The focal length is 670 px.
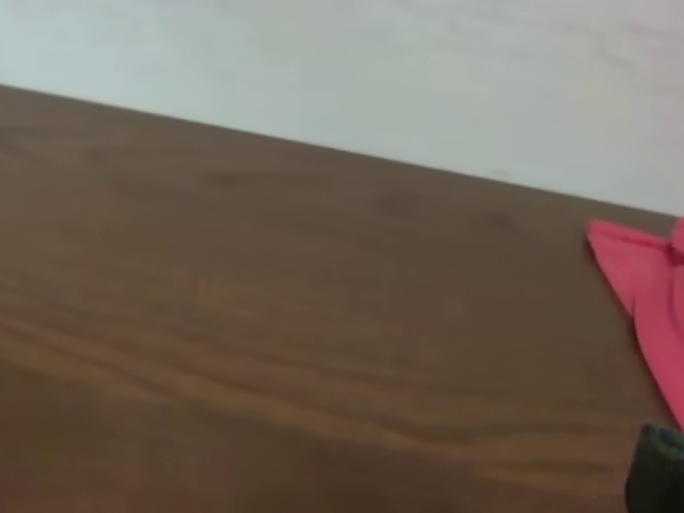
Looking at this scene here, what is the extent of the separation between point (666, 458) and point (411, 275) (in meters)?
0.369

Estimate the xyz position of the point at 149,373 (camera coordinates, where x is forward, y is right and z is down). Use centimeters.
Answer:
(33.7, -9.9, 6.0)

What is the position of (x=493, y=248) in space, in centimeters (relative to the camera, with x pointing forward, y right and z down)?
(51.0, 11.2, -0.7)

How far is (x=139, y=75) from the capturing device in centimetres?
58.9

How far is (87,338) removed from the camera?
0.348 metres

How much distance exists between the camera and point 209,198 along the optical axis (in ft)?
1.632

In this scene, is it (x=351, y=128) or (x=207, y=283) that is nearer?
(x=207, y=283)

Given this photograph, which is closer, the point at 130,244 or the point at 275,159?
the point at 130,244

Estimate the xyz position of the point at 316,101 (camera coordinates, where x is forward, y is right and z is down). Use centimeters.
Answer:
(58.7, -2.3, -13.7)

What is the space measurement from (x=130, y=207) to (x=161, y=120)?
0.163 metres

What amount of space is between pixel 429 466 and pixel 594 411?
112 millimetres

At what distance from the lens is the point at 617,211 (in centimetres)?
60.6

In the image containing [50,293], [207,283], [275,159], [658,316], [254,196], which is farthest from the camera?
[275,159]

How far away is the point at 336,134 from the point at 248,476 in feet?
1.210

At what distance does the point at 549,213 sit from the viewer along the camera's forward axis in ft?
1.901

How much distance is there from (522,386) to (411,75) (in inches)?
11.57

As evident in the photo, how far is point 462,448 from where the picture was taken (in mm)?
337

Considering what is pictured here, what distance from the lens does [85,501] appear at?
270mm

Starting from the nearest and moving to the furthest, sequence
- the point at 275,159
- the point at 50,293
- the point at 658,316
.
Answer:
the point at 50,293
the point at 658,316
the point at 275,159

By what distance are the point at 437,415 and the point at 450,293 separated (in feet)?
0.372

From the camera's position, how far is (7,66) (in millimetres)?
599

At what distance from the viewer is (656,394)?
1.315 feet

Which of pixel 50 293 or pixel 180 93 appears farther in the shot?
pixel 180 93
